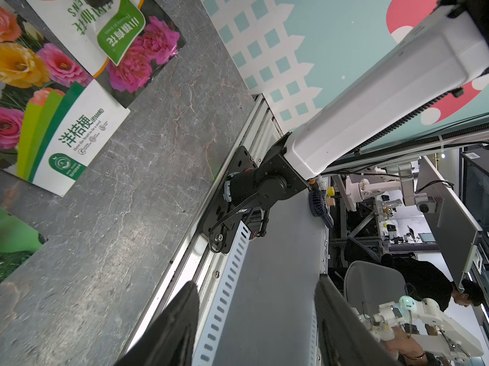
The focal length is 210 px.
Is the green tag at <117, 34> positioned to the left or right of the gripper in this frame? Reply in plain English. To reach the green tag at <117, 34>, the hand has to go left.
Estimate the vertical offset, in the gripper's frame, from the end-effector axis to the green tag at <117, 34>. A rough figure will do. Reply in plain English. In the gripper frame, the vertical correction needed to align with the green tag at <117, 34> is 0.12 m up.
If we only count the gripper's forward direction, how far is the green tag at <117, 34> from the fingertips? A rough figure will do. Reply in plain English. In the gripper's forward direction, the gap from the tips to the green tag at <117, 34> measures 0.23 m.
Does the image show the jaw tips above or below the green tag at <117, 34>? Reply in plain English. The jaw tips appear below the green tag at <117, 34> in the image.
